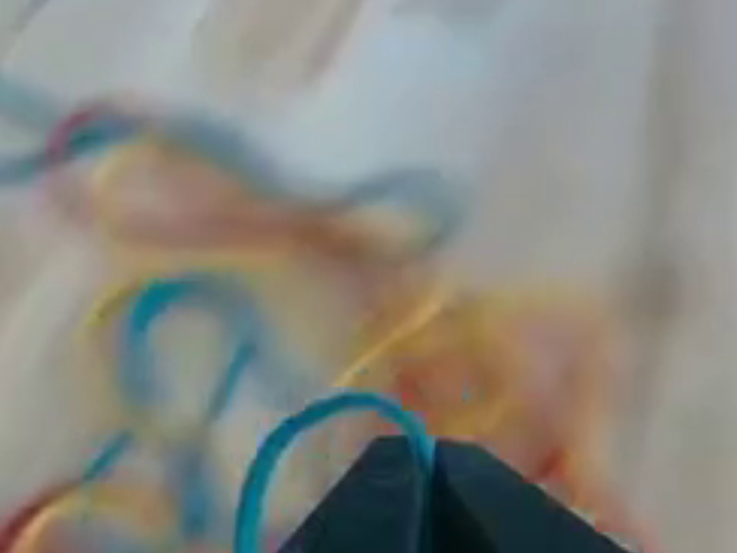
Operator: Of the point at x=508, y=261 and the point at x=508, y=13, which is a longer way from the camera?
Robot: point at x=508, y=13
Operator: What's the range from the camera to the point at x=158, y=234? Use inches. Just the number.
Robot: 9.7
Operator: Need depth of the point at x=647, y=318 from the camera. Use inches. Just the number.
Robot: 10.2
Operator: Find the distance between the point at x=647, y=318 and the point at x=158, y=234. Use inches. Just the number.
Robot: 5.0
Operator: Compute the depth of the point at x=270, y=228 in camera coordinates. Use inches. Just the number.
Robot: 10.0
